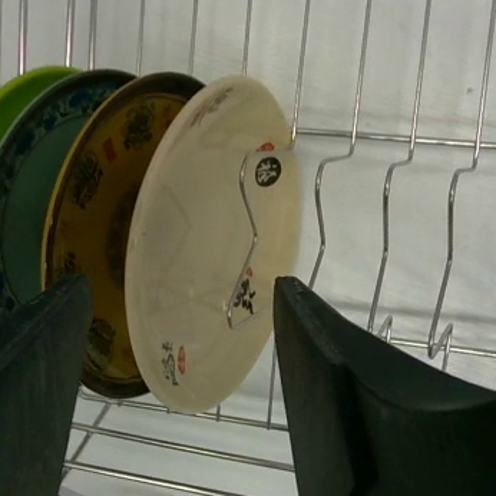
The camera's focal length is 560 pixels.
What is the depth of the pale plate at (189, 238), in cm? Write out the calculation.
True span ~ 13.5 cm
Opposite edges: (160, 399), (262, 85)
Span in the image = sqrt((262 - 160)**2 + (399 - 85)**2) = 330 px
Distance = focal length * true span / span in the image = 560 * 13.5 / 330 = 22.9 cm
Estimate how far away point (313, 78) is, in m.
0.308
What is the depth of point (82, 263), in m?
0.215
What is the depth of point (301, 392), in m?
0.111
